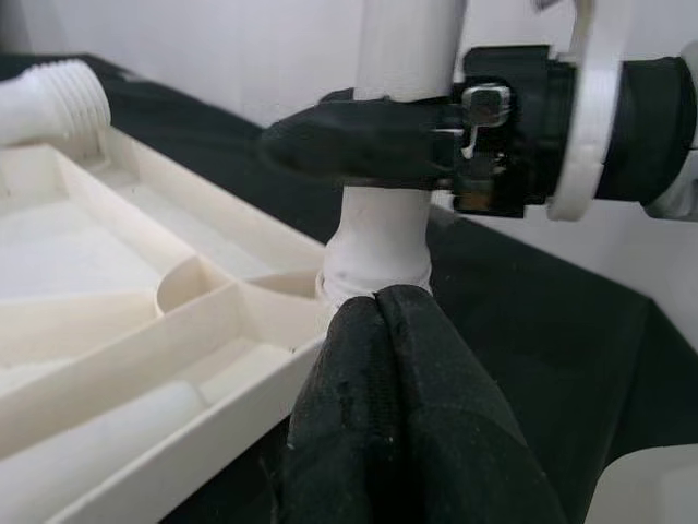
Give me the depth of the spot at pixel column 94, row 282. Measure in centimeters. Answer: 23.1
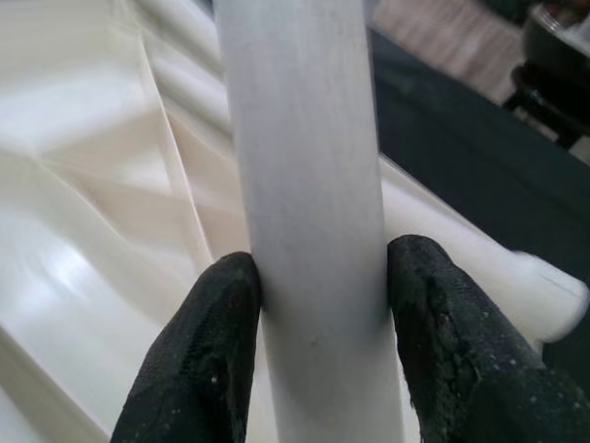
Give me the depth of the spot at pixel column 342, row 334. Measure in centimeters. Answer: 8.8
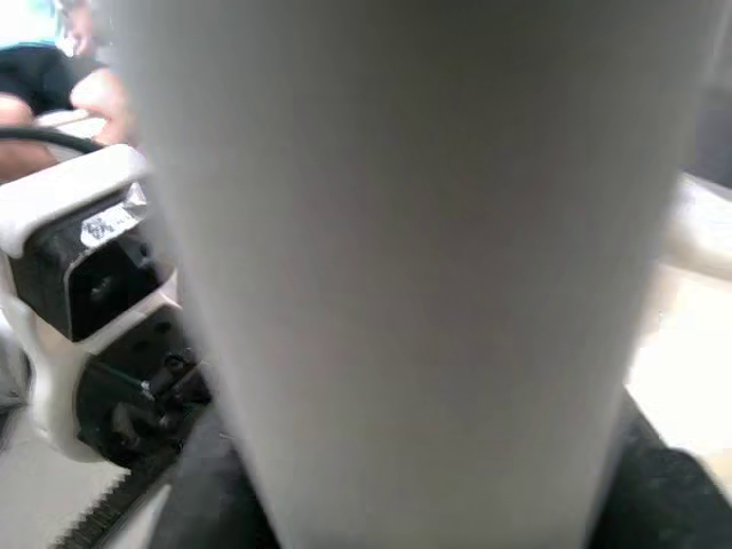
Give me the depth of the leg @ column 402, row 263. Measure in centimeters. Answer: 4.3
